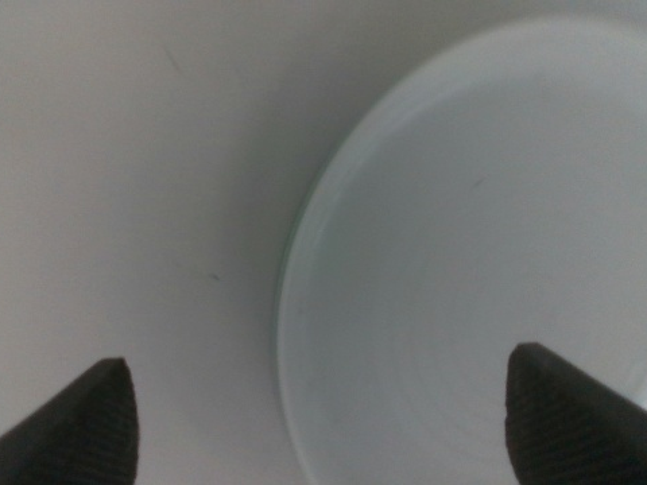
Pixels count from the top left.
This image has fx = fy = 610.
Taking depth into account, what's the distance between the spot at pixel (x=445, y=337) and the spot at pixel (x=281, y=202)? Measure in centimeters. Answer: 7.6 cm
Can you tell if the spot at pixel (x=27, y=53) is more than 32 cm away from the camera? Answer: No
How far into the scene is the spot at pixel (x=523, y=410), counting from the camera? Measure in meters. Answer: 0.112 m
